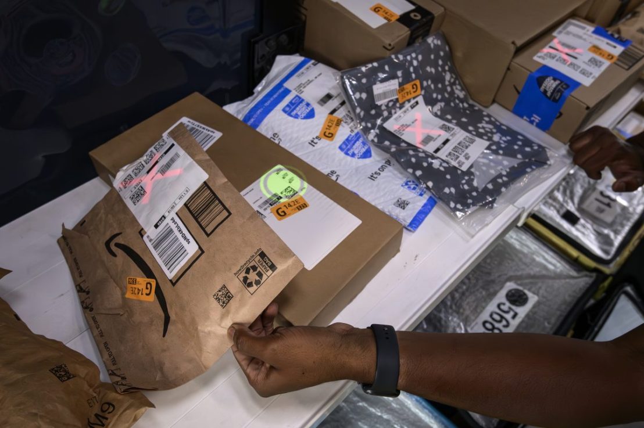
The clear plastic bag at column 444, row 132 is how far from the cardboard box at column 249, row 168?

Around 30.0 cm

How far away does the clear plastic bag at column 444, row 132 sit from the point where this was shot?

Around 96.2 cm

